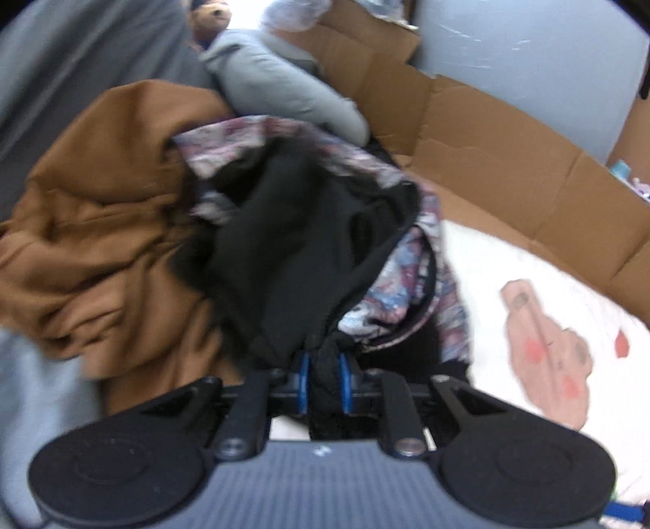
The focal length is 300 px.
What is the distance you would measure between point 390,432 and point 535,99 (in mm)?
632

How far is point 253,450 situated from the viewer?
55 mm

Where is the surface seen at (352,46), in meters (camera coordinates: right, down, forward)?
(0.062, -0.476, 0.477)

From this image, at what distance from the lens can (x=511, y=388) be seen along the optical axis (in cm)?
29.7

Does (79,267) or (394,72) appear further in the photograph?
(394,72)

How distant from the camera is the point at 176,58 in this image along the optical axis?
312mm

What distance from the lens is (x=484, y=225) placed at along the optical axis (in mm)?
528

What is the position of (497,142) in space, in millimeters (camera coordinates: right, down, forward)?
(341, -263, 463)

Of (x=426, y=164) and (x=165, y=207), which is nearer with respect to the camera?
(x=165, y=207)

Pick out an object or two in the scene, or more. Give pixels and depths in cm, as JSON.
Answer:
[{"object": "cardboard", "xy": [508, 163], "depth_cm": 47.4}, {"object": "crumpled brown garment", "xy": [102, 228], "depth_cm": 20.7}]

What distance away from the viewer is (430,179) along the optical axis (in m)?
0.610

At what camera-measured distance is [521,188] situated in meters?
0.482

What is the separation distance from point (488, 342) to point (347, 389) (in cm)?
31.9

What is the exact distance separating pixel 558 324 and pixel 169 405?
0.518 m

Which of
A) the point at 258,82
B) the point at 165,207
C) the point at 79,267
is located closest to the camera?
the point at 79,267

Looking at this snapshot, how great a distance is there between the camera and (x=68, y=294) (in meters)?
0.189

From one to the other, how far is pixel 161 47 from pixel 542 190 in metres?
0.700

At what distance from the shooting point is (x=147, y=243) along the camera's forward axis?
0.235 meters
